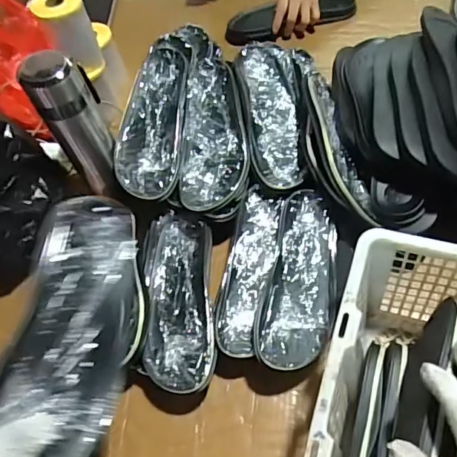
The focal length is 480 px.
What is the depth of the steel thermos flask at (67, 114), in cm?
64.9
